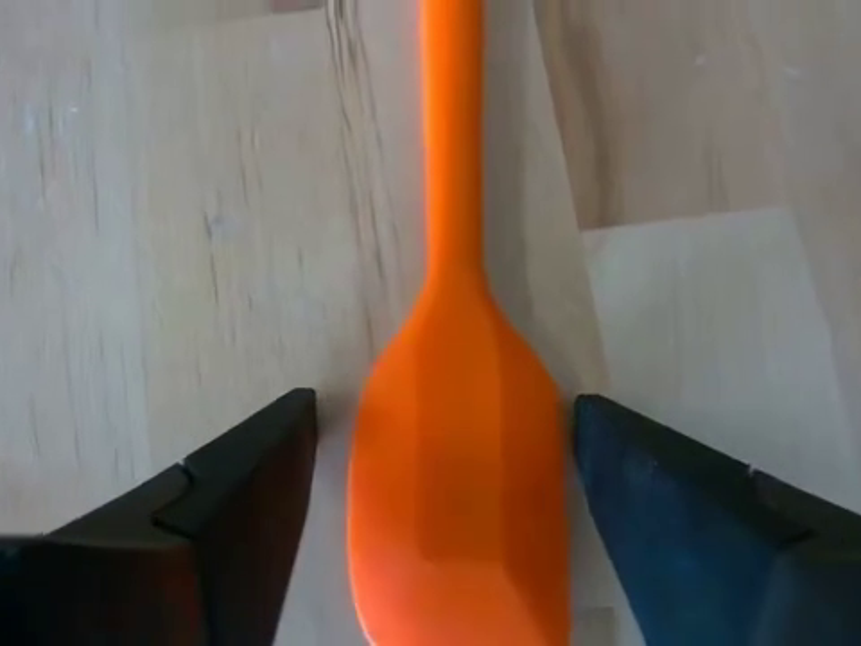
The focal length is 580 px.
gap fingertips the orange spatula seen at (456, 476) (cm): 1.2
